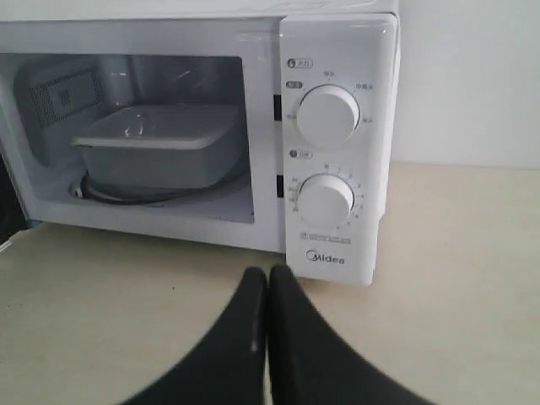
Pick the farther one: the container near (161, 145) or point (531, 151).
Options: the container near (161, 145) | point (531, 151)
point (531, 151)
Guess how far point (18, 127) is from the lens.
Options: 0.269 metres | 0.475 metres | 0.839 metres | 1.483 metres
0.475 metres
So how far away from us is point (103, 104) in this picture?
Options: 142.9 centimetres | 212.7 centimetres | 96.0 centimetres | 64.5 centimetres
64.5 centimetres
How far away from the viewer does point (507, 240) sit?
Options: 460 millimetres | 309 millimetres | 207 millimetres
460 millimetres
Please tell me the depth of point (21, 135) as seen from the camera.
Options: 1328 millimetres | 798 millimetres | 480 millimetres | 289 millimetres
480 millimetres
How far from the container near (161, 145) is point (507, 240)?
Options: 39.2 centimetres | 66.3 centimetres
39.2 centimetres
